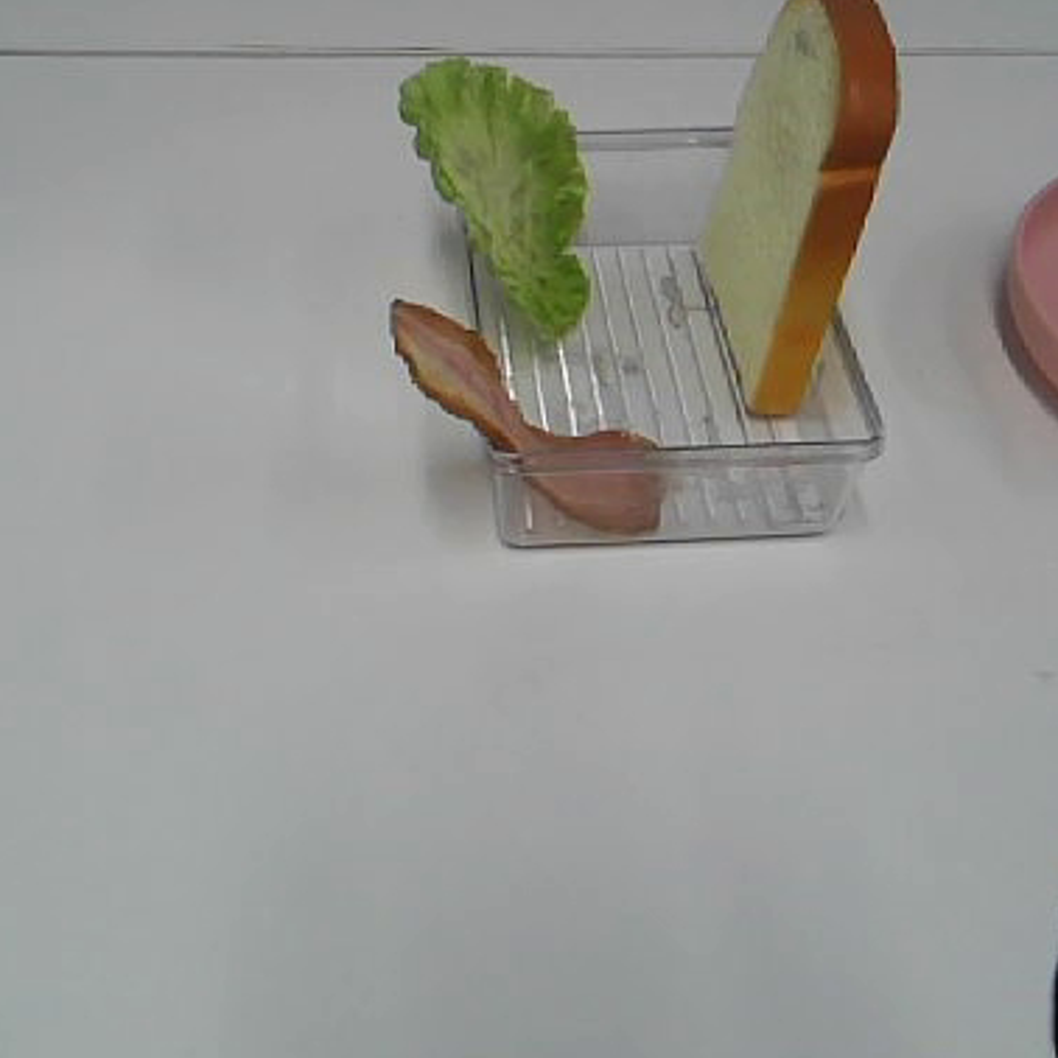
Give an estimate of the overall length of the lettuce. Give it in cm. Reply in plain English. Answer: Measured along its longest side, the lettuce is about 10.3 cm.
